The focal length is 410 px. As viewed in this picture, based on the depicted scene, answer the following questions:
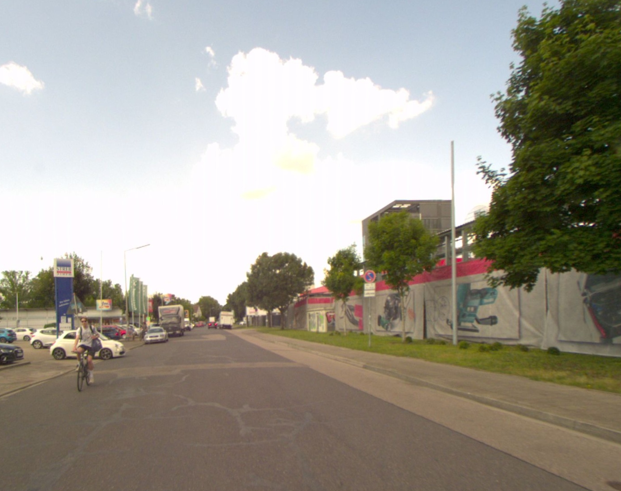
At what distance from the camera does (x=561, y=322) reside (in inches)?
633

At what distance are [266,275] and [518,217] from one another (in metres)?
42.0

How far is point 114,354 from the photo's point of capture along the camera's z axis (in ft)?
59.4

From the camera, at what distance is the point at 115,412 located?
6814 millimetres

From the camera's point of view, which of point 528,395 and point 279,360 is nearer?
point 528,395

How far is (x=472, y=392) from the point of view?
32.1ft

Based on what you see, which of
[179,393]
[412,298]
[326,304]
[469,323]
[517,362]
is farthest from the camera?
[326,304]

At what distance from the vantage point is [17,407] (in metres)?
7.66

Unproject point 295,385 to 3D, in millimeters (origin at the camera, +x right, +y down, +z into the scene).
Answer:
(-426, 3775, 10721)

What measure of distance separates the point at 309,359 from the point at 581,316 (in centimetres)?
1049

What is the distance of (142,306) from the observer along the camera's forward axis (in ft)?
154

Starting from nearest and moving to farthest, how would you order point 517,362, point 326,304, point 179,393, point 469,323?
point 179,393 → point 517,362 → point 469,323 → point 326,304

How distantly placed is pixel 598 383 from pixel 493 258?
3.70m

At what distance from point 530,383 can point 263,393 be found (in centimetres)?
652

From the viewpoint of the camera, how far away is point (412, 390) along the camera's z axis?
35.0 ft

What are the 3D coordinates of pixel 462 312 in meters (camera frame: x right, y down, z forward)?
(7.22, 3.40, 21.45)

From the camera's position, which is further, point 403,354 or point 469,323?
point 469,323

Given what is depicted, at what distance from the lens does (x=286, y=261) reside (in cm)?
5226

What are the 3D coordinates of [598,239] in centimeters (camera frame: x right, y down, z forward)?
(617, 1, 1052)

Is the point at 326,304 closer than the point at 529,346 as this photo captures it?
No

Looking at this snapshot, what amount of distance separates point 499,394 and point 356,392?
3.06 meters

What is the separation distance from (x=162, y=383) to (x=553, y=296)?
46.8 ft

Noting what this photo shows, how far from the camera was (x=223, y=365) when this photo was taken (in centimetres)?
1468
